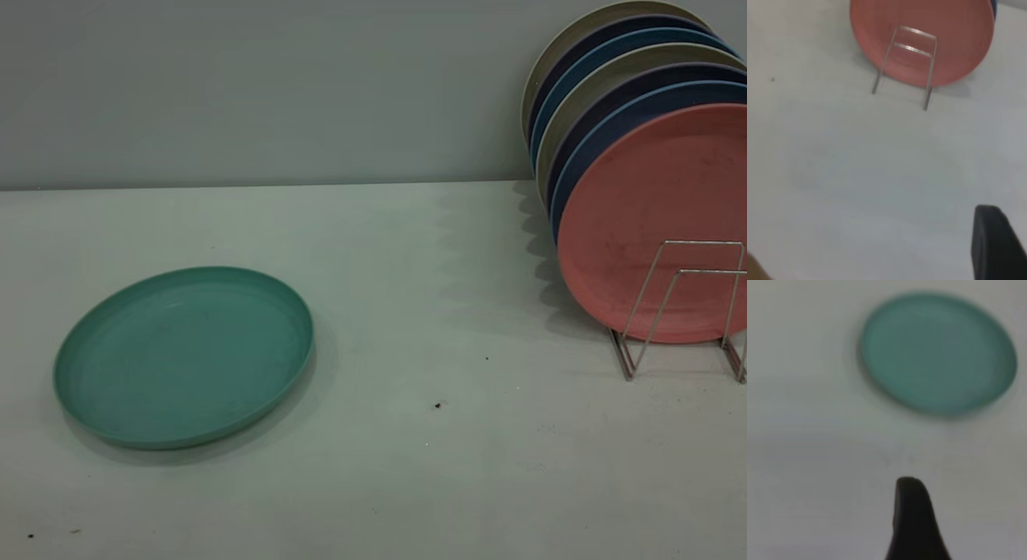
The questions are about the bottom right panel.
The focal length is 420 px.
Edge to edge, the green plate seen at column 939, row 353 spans 19.4 cm.
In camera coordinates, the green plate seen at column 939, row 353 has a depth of 55.3 cm.
